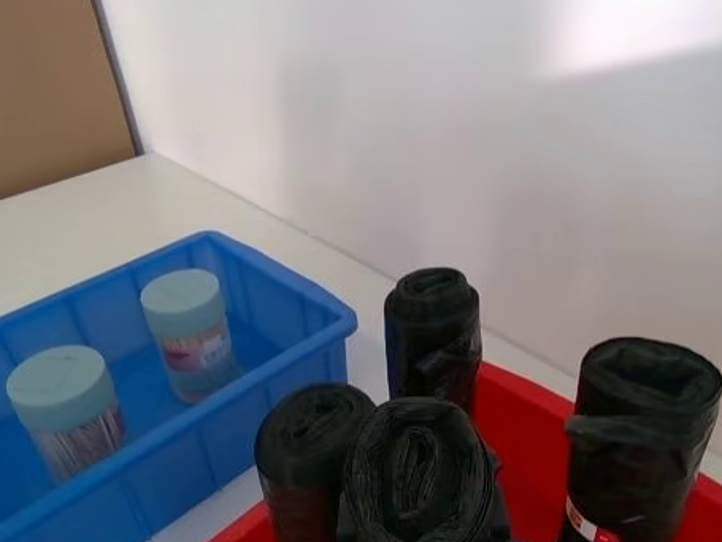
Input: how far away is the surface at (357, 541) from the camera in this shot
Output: Somewhere near 138 millimeters.
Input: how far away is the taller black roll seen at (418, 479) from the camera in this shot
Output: Somewhere near 143 millimeters.
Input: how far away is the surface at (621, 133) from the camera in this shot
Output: Somewhere near 340 millimeters.
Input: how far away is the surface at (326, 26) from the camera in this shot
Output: Somewhere near 484 millimeters.
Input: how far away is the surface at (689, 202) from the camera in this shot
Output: Somewhere near 326 millimeters.
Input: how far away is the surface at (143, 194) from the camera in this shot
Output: Somewhere near 723 millimeters.
